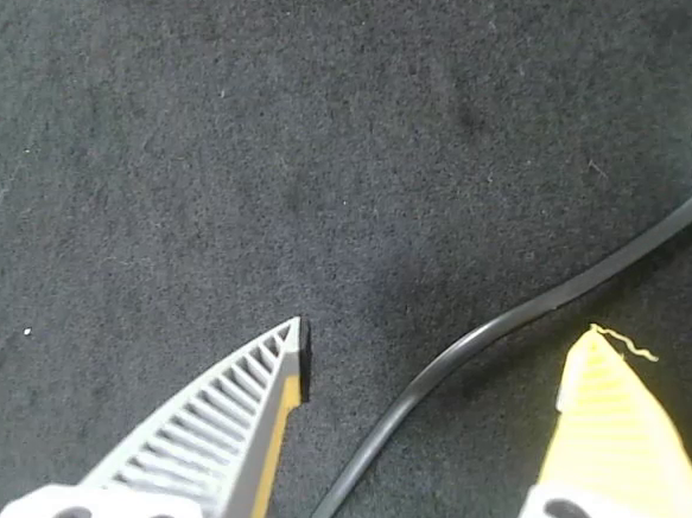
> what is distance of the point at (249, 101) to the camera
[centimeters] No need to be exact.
I'd say 17 cm.
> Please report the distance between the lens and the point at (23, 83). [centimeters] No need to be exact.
Estimated at 19 cm.
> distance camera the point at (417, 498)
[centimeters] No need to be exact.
Maybe 14 cm.
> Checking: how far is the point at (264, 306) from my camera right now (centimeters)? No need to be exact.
Looks like 16 cm.
